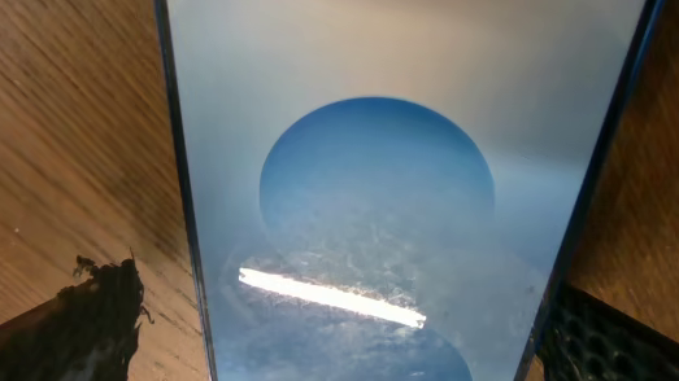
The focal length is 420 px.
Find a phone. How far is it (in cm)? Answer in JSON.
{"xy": [401, 49], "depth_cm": 6.7}
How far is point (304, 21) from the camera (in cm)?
6.7
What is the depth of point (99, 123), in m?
0.087
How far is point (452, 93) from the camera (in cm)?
6.8
